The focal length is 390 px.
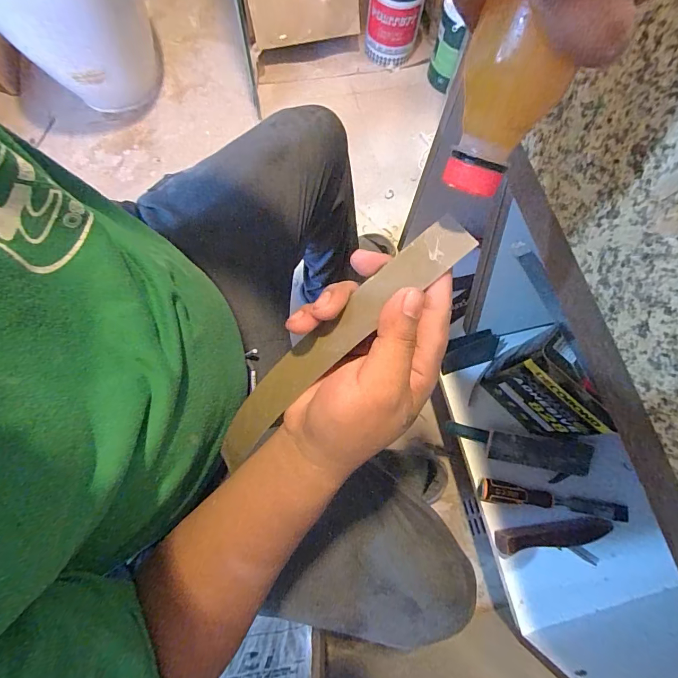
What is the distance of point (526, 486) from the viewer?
2.343ft

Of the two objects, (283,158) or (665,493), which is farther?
(283,158)

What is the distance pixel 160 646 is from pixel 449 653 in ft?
2.152

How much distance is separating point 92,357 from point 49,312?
3.9 cm

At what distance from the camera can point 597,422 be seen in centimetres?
56.9

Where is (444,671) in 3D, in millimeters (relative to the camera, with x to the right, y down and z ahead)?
(179, 564, 653)

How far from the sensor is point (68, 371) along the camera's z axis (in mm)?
242

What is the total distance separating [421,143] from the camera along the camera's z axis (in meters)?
1.192

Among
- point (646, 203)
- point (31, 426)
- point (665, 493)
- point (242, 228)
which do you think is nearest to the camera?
point (31, 426)

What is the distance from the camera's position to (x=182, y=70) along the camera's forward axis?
1.212 m

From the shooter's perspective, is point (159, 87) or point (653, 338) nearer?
point (653, 338)

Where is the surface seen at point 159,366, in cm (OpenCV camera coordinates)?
(-13.2, 2.0, 28.3)

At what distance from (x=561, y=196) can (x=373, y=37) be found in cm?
123.9

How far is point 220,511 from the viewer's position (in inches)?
10.74

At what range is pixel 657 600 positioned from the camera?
67.5cm

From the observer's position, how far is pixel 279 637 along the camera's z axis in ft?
1.987

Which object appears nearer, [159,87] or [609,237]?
[609,237]

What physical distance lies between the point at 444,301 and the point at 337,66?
54.28 inches

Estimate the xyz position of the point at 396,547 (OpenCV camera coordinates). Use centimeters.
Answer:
(5.9, 21.2, 39.3)

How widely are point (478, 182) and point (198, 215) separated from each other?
0.382 meters

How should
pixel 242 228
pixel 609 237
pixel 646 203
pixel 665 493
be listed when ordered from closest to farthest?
pixel 646 203, pixel 609 237, pixel 665 493, pixel 242 228

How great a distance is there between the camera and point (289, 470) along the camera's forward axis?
24.0cm

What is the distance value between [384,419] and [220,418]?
0.203 m
